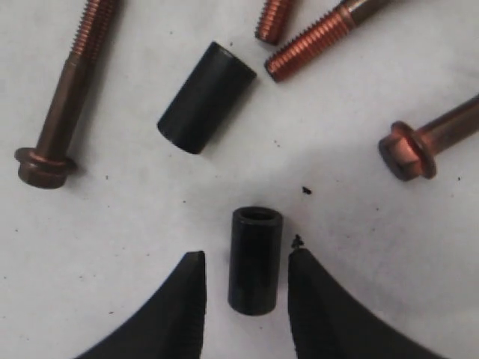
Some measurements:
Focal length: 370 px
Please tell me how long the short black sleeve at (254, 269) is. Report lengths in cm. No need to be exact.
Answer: 4 cm.
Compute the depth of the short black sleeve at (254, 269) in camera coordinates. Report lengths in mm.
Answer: 125 mm.
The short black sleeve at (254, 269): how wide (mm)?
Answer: 17 mm.
